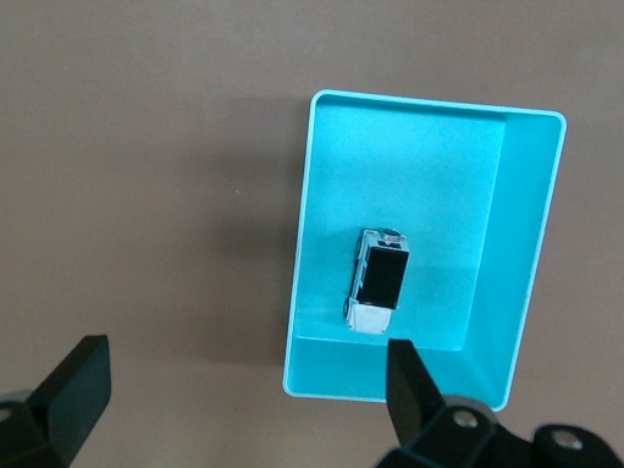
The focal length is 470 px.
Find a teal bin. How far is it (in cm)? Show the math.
Pixel: (458, 176)
Opposite edges: (298, 240), (536, 265)
Apparent size = √((536 − 298)² + (265 − 240)²) = 239 px
Physical size ≈ 25.5 cm
Depth = focal length × physical size / apparent size = 470 × 25.5 / 239 = 50.1 cm
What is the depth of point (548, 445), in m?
0.095
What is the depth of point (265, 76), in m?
0.532
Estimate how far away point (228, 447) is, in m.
0.624
